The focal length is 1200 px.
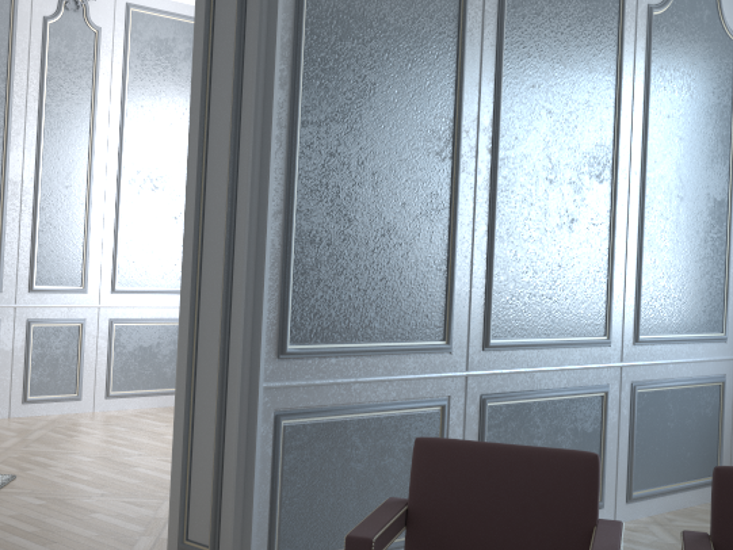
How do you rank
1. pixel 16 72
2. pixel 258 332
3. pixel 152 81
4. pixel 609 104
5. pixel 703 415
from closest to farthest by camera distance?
pixel 258 332, pixel 609 104, pixel 703 415, pixel 16 72, pixel 152 81

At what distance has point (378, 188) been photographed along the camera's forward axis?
392cm

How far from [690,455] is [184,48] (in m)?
4.23

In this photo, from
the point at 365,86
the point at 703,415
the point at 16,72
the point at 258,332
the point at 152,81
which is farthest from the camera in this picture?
the point at 152,81

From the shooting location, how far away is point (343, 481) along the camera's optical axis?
12.7ft

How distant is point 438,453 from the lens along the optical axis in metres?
2.95

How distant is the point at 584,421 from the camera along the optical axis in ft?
16.0

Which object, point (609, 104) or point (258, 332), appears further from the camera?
point (609, 104)

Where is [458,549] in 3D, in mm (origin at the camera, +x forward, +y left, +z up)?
(2889, -217, -649)

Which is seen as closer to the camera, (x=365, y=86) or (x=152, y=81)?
(x=365, y=86)

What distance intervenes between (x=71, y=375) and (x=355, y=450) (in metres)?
3.87

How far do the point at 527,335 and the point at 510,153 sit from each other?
0.69m

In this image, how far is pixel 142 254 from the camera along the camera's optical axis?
7.68 metres

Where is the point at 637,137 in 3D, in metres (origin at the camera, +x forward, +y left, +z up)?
(5.07, -1.14, 0.58)

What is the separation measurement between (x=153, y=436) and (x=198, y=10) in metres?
3.46

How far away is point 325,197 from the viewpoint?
3.75 meters

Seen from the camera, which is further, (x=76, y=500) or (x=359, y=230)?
(x=76, y=500)

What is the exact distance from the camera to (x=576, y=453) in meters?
2.88

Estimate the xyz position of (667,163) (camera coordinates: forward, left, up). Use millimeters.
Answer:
(5256, -1306, 488)

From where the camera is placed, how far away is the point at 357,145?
384cm

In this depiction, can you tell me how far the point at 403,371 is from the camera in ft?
13.3

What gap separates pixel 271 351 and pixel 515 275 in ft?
4.04

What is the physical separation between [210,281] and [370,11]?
102 centimetres
